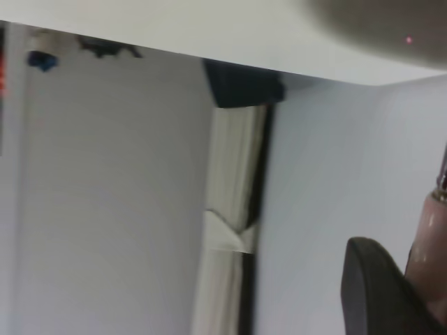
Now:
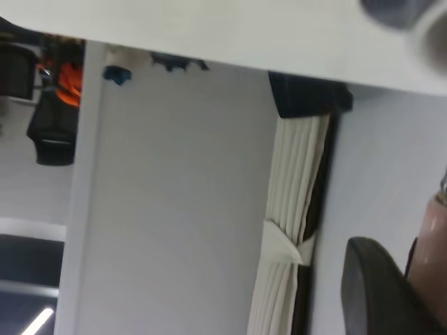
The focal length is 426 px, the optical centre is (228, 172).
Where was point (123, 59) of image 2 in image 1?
[47, 44]
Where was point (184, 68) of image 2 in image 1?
[115, 54]
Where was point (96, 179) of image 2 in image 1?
[22, 174]
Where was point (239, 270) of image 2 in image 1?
[181, 261]
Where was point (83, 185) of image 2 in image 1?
[8, 182]
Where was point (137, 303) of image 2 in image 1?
[74, 303]
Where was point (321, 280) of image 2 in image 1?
[262, 267]
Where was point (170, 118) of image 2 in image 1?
[103, 108]
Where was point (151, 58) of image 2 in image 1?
[79, 44]
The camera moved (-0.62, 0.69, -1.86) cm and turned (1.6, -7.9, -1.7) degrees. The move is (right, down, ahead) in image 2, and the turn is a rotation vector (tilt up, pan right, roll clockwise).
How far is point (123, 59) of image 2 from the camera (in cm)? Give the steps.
Match in image 1: (47, 44)
Lens distortion: small
With the camera's turn undone = (47, 44) rotated by (-1.6, 7.9, 1.7) degrees = (117, 58)
Disparity in x = 117 - 123 = -6 px, too small to triangulate
Depth ≈ 144.0 cm
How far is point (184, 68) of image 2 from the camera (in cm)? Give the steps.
Match in image 1: (115, 54)
Lens distortion: small
With the camera's turn undone = (115, 54) rotated by (-1.6, 7.9, 1.7) degrees = (180, 67)
Disparity in x = 180 - 184 = -4 px, too small to triangulate
Depth ≈ 148.2 cm
